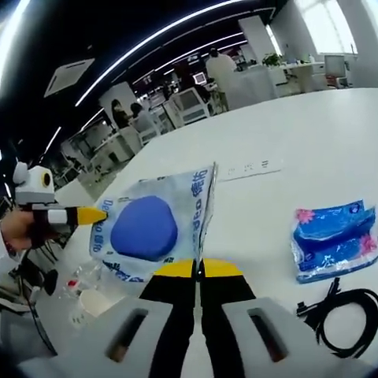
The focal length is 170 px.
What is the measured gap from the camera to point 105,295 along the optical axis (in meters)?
0.262

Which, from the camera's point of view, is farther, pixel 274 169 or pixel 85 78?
pixel 85 78

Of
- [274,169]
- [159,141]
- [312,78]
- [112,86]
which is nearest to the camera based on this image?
[274,169]

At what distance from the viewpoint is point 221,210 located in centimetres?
31.4

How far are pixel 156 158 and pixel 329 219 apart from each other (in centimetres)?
68.8

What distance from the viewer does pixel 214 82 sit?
2.275 meters

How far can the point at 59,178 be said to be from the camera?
4160 millimetres

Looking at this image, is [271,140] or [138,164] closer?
[271,140]

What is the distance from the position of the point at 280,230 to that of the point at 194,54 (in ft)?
11.231

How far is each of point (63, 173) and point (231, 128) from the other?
18.439 ft

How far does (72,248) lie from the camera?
475 mm

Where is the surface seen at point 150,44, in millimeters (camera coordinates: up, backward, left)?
(4248, -3418, 1204)

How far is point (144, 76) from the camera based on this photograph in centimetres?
279.8

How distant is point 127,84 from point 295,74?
5.109 meters

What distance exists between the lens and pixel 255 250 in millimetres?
217

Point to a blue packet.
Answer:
(335,240)

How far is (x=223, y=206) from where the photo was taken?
0.318m

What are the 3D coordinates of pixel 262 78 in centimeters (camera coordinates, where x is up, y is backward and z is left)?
(94.3, -108.8, -61.6)

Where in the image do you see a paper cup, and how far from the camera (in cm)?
(95, 303), 20.5 cm
